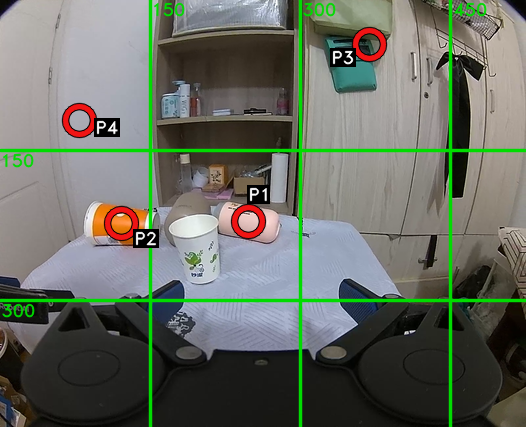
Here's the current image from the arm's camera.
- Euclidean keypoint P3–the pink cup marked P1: 62.6 centimetres
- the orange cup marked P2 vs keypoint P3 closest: The orange cup marked P2
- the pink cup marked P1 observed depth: 43.3 centimetres
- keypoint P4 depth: 105.0 centimetres
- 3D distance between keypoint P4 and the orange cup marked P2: 123.2 centimetres
